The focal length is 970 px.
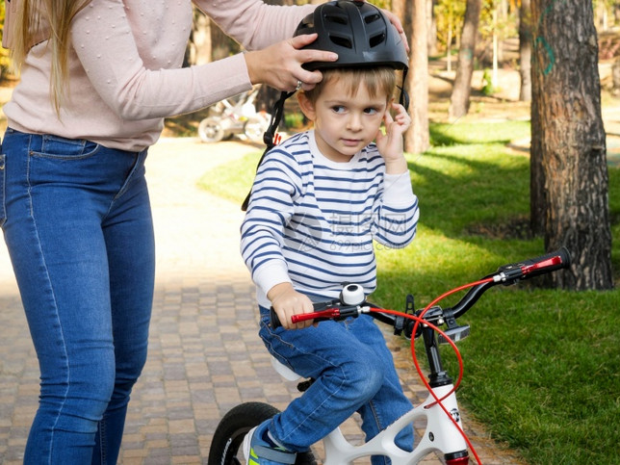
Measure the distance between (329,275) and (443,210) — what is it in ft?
23.8

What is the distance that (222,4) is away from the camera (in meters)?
3.07

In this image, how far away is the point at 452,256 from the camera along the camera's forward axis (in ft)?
25.6

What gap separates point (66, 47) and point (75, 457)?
104 centimetres

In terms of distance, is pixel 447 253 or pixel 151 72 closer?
pixel 151 72

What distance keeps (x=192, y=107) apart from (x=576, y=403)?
2.82m

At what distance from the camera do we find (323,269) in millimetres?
2764

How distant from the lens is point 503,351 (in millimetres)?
5328

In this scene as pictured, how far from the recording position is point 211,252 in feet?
28.8

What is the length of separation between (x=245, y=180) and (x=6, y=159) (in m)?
9.73

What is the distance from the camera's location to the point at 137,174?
2872mm

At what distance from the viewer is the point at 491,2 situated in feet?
94.9

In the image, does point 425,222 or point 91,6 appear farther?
point 425,222

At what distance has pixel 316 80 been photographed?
250 cm

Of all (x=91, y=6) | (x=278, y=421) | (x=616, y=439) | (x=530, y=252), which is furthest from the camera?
(x=530, y=252)

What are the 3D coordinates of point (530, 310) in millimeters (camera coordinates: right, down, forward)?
(1387, 490, 6044)

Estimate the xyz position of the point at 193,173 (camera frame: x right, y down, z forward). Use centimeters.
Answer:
(-162, -81, 1350)

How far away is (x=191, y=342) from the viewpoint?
608 cm

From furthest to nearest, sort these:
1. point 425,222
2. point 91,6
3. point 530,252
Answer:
point 425,222, point 530,252, point 91,6

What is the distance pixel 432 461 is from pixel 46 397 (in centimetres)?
212

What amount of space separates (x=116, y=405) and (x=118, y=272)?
45cm

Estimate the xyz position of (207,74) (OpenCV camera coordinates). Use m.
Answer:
(-0.26, -0.40, 2.44)

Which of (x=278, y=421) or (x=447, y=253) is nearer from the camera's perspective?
(x=278, y=421)
